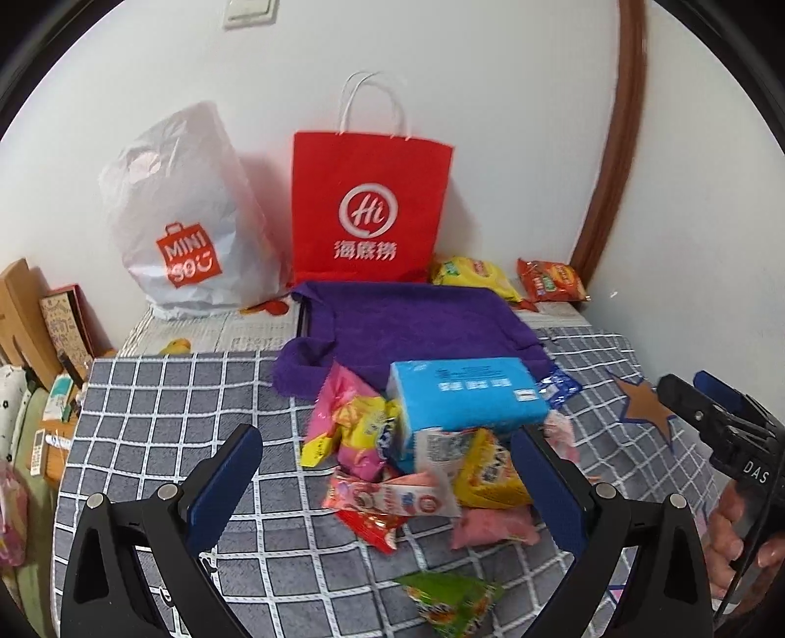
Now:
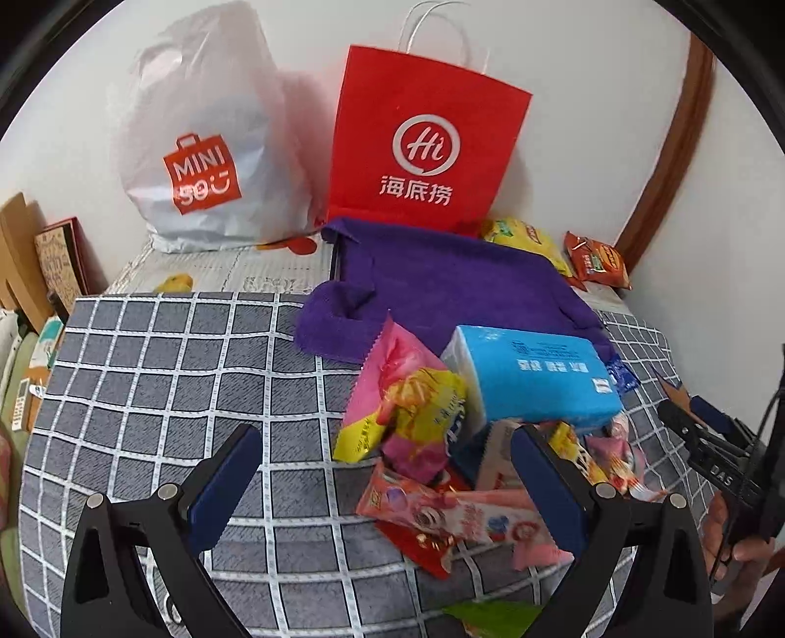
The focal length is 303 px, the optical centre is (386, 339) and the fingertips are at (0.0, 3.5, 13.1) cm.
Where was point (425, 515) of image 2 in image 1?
[361, 498]
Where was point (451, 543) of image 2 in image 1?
[391, 523]
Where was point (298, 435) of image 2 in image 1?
[278, 454]
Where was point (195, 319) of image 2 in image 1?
[195, 374]
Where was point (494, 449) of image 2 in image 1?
[421, 452]
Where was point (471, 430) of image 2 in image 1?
[404, 439]
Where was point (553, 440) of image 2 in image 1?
[474, 443]
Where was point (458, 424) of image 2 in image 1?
[387, 435]
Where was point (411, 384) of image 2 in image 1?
[347, 408]
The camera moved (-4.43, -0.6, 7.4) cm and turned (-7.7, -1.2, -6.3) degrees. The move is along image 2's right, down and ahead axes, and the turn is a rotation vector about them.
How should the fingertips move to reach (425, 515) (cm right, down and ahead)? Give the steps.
In image 1: (361, 498)
Lens distortion: too large to triangulate
Depth ≈ 13.7 cm
Right of the camera ≈ 2.0 cm
Down from the camera ≈ 9.1 cm
From the fingertips = (right, down, depth) − fingertips = (2.0, 9.1, 13.7) − (0.0, 3.5, 13.1) = (2.0, 5.6, 0.6) cm
Between the fingers? no
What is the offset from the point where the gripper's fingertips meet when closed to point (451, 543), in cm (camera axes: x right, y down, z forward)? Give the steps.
In image 1: (391, 523)
Lens distortion: too large to triangulate
Depth ≈ 14.9 cm
Right of the camera ≈ 3.9 cm
Down from the camera ≈ 12.2 cm
From the fingertips = (right, down, depth) − fingertips = (3.9, 12.2, 14.9) − (0.0, 3.5, 13.1) = (3.9, 8.7, 1.8) cm
Between the fingers? no
